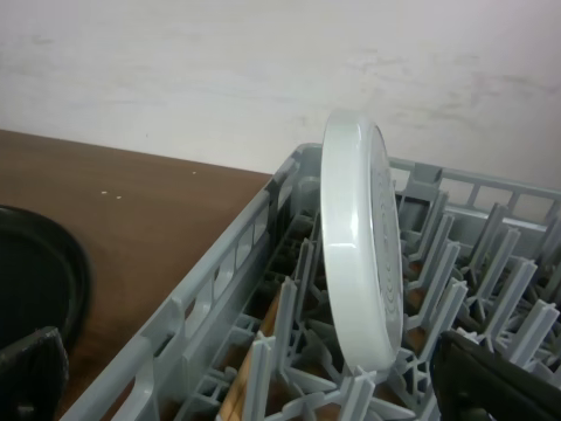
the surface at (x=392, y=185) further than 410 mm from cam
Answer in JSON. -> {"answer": false}
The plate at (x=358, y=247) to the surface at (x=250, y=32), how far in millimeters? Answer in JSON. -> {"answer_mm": 469}
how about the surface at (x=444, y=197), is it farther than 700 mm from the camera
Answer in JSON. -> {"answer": false}
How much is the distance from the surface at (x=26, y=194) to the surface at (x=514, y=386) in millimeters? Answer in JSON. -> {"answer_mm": 581}
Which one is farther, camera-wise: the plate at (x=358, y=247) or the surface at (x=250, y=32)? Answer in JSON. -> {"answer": "surface at (x=250, y=32)"}
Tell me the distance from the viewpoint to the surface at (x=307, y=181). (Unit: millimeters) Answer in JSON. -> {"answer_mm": 495}
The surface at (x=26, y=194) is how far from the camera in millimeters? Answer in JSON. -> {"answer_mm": 494}
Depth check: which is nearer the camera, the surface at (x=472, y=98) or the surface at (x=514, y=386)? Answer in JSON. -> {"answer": "surface at (x=514, y=386)"}
